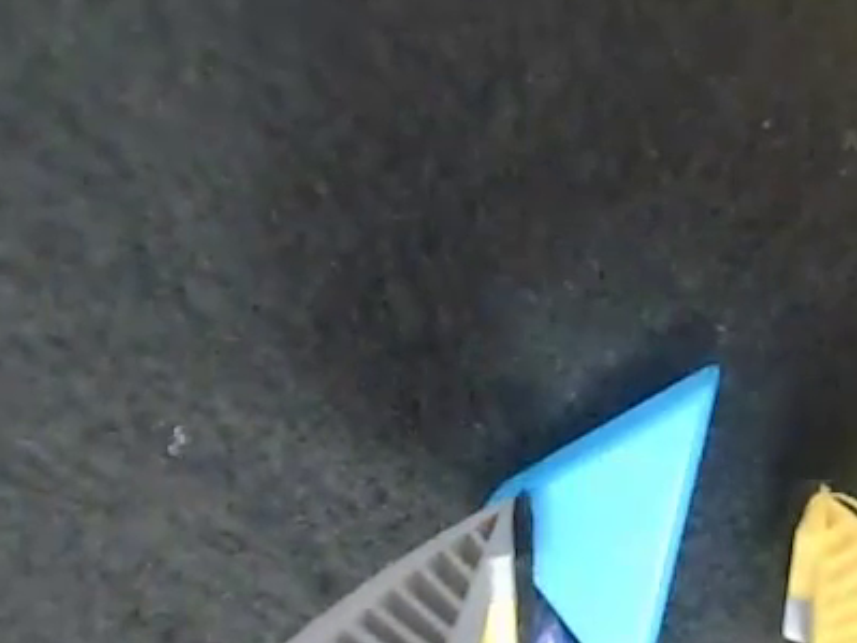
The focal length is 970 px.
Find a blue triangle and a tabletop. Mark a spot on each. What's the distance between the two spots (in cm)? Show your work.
Blue triangle: at (611, 525), depth ≈ 11.3 cm
Tabletop: at (235, 134), depth ≈ 9.9 cm
Gap in the image plane ≈ 5.7 cm
Depth gap = 11.3 - 9.9 = 1.4 cm
Straight-line distance = sqrt(gap in the image plane^2 + depth gap^2) = sqrt(5.7^2 + 1.4^2) = 5.9 cm
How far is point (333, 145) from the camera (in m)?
0.100
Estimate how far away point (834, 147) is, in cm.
10.1
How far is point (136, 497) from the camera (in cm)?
11.7
